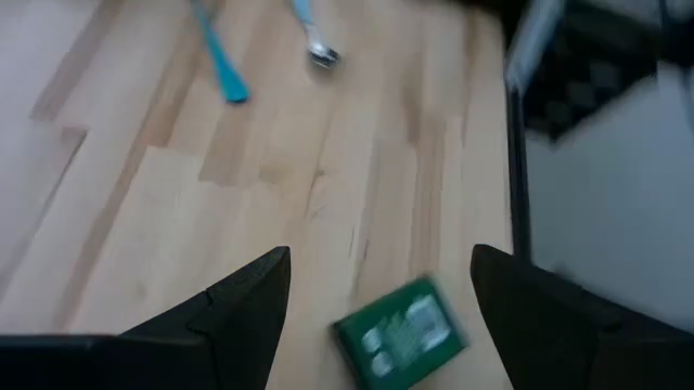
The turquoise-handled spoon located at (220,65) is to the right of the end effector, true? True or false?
false
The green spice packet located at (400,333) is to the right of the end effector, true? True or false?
true
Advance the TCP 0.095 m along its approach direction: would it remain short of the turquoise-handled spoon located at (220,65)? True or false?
true
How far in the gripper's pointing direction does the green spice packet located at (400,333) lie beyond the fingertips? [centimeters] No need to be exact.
9 cm or so.
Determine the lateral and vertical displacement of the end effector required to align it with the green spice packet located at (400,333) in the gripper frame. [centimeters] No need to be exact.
Go 2 cm right and 11 cm down.
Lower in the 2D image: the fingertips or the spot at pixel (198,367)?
The spot at pixel (198,367) is lower in the 2D image.
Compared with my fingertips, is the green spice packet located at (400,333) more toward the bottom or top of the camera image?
The green spice packet located at (400,333) is closer to the bottom edge than the fingertips.
